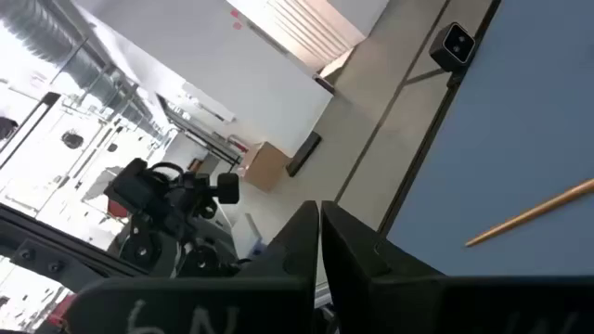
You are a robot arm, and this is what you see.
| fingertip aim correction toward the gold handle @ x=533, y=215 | Right: 0.171 metres and down: 0.061 metres |
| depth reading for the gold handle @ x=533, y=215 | 0.228 metres |
